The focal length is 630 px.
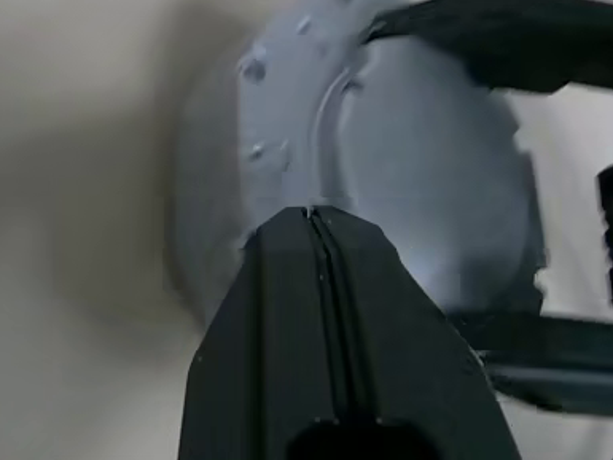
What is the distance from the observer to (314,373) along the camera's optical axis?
0.205 ft

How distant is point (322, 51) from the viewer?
0.430 ft

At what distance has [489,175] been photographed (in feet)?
0.488

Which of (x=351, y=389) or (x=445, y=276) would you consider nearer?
(x=351, y=389)

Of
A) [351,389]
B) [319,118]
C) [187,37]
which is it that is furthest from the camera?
[187,37]

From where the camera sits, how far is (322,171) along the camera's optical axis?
0.405ft

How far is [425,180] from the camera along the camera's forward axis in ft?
0.446

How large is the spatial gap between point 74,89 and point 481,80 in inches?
3.81

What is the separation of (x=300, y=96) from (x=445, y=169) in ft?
0.123

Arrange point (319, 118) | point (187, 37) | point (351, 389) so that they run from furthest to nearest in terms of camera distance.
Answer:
1. point (187, 37)
2. point (319, 118)
3. point (351, 389)

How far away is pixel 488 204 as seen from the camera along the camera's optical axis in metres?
0.146

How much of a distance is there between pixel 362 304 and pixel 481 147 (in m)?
0.091

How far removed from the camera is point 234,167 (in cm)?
11.7

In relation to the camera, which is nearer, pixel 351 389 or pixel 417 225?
pixel 351 389

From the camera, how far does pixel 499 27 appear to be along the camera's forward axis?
0.465 feet

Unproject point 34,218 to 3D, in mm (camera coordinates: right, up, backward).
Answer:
(-54, 2, -122)

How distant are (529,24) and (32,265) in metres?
0.119

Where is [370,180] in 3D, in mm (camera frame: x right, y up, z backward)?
(13, 10, -127)

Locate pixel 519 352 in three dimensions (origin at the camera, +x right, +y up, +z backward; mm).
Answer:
(38, -22, -117)

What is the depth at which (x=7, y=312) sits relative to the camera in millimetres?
115

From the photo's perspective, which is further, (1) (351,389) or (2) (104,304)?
(2) (104,304)

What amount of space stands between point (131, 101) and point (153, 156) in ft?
0.046
